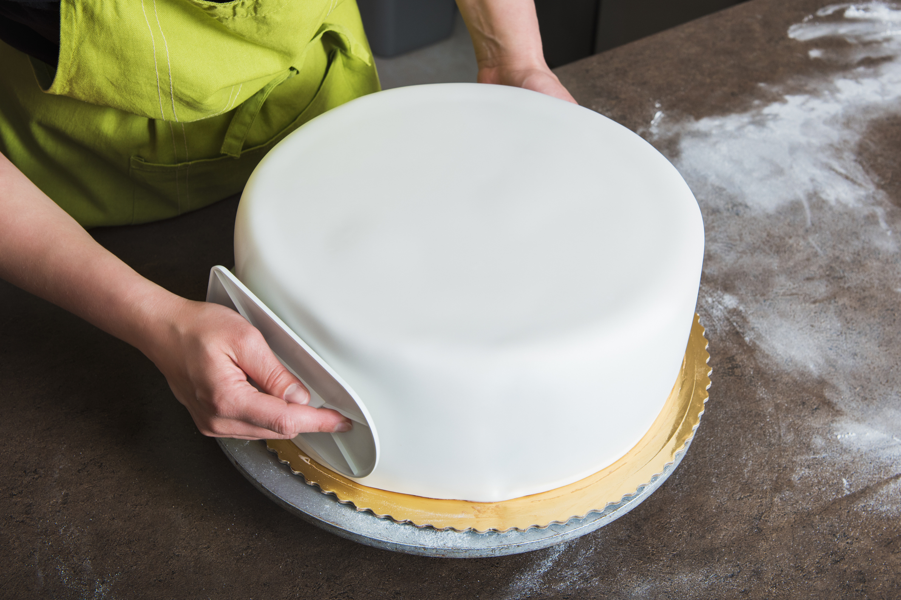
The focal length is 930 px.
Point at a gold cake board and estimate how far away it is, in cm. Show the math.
Location: (543, 502)
Opposite edges: (323, 491), (698, 423)
Span in pixels = sqrt((698 - 323)^2 + (491 - 423)^2) = 381 px
Real span: about 28.0 cm
Depth = focal length * real span / span in pixels = 930 * 28.0 / 381 = 68.3 cm
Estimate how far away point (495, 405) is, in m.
0.605
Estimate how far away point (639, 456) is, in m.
0.711
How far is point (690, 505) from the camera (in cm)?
76.2
